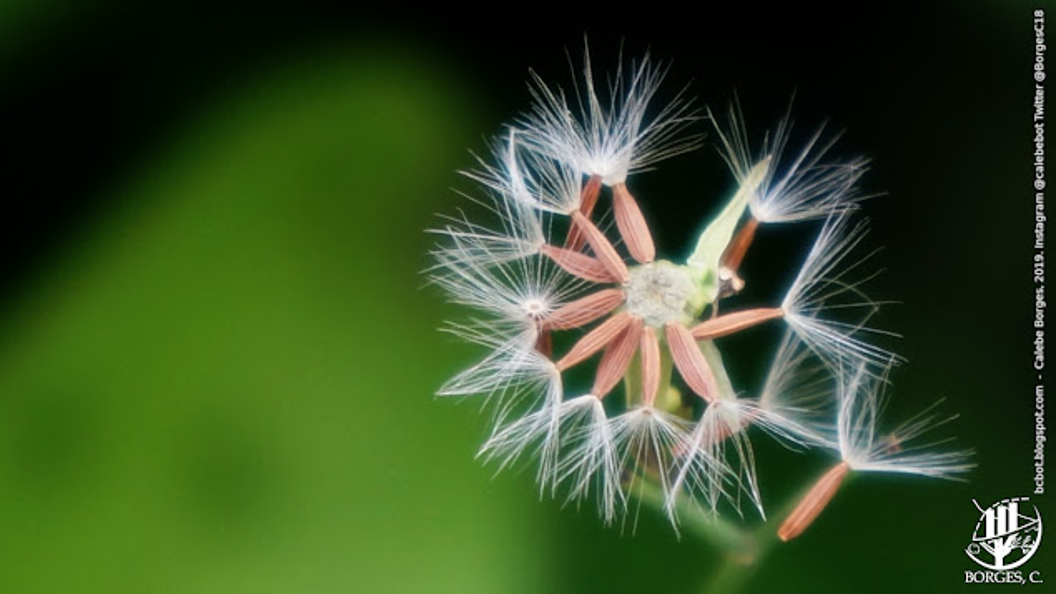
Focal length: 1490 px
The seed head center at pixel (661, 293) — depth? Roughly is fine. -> ~4 centimeters
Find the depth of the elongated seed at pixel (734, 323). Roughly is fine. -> ~4 centimeters
